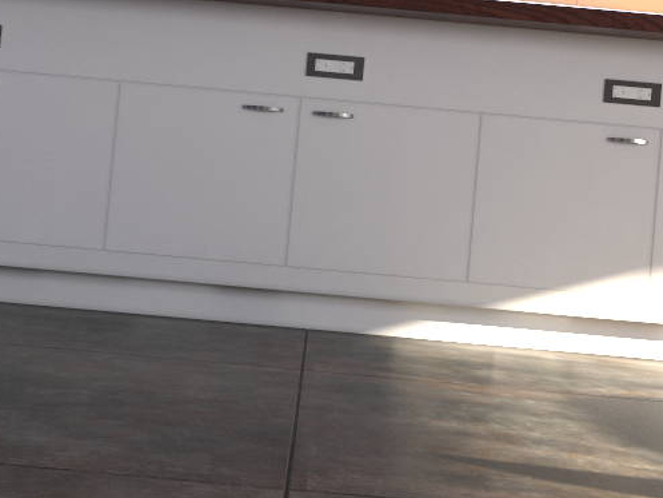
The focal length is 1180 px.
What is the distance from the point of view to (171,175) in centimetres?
335

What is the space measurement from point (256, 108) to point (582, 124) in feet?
3.04

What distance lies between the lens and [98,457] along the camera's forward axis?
55.7 inches

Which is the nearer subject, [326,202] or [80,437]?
[80,437]

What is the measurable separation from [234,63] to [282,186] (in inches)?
14.8

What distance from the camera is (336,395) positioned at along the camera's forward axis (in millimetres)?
2107

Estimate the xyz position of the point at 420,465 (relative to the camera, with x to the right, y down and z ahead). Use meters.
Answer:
(0.12, 0.28, 1.54)

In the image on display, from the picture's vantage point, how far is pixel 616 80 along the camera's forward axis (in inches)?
132

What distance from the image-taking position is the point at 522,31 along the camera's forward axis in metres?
3.35

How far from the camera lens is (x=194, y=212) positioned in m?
3.35

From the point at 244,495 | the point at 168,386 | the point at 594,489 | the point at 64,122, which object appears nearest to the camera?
the point at 244,495

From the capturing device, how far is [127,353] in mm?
2457

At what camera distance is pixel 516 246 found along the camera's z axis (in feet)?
11.0

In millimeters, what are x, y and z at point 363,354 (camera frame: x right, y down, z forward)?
(77, 251, 2847)

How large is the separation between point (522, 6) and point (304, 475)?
212cm

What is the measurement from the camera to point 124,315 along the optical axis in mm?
3314

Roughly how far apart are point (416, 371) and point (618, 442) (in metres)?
0.76

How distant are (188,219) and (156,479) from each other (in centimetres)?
207

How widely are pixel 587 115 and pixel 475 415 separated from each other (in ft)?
5.15

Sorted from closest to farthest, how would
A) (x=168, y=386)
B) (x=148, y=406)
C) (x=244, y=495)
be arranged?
(x=244, y=495)
(x=148, y=406)
(x=168, y=386)

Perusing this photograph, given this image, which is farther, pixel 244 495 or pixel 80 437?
pixel 80 437

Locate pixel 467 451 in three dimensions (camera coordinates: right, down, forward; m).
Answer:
(0.19, 0.28, 1.67)

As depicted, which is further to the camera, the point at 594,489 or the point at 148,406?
the point at 148,406
